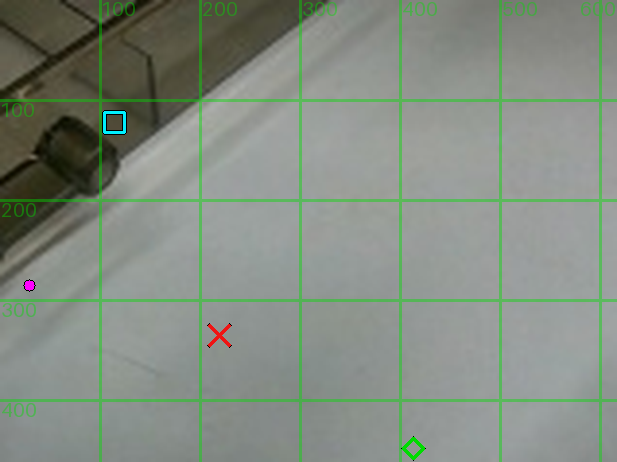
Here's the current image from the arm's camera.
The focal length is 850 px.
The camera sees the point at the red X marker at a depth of 14.1 cm.
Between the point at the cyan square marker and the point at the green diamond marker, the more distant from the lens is the point at the cyan square marker.
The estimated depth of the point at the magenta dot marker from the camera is 14.5 cm.
